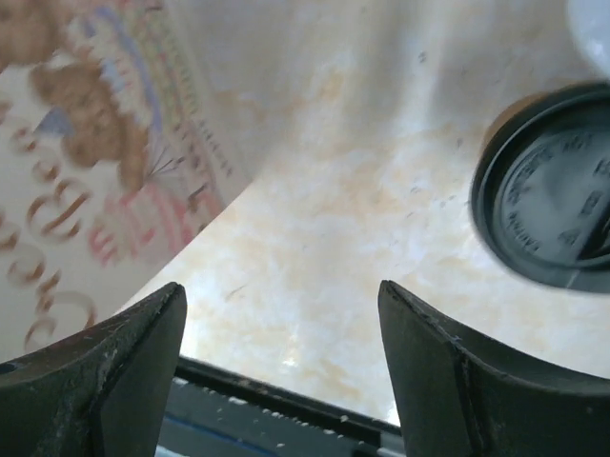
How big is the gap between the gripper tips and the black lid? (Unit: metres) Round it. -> 0.12 meters
